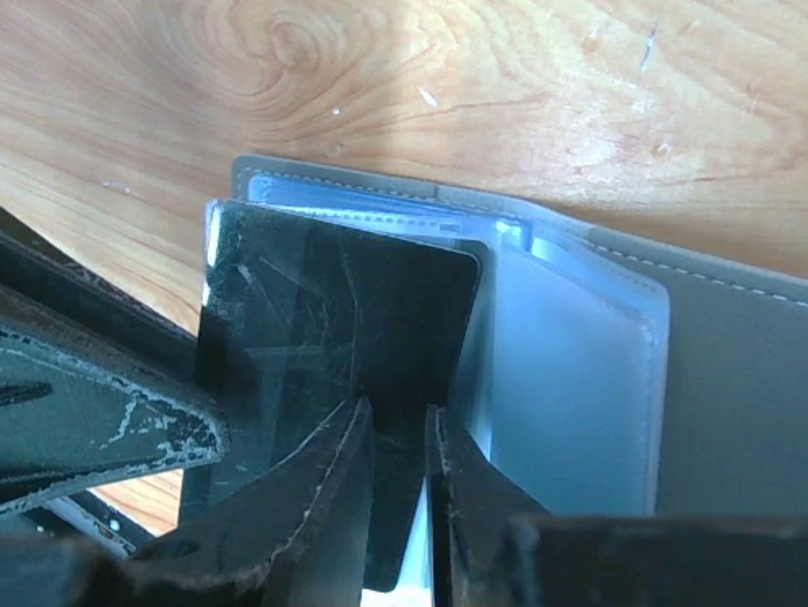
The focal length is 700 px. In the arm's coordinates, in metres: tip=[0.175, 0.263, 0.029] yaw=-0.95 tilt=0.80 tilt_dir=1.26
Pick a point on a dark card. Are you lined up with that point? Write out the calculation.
Dark card: at (336, 310)
Spot straight below the gripper: (397, 416)
Error right in the image ~ -0.010 m
Error up in the image ~ 0.023 m
Image right, in the arm's axes = (cos(yaw), sin(yaw)) = (cos(-0.95), sin(-0.95)) = (0.582, -0.813)
Image up, in the arm's axes = (-sin(yaw), cos(yaw)) = (0.813, 0.582)
Move = error right * image right + error up * image up = -0.010 * (0.582, -0.813) + 0.023 * (0.813, 0.582) = (0.013, 0.022) m
Goal = tip + move = (0.175, 0.263) + (0.013, 0.022) = (0.188, 0.285) m
Distance to move = sqrt(0.013**2 + 0.022**2) = 0.026 m
Lined up (within 0.02 m)? 0.026 >= 0.02, so no
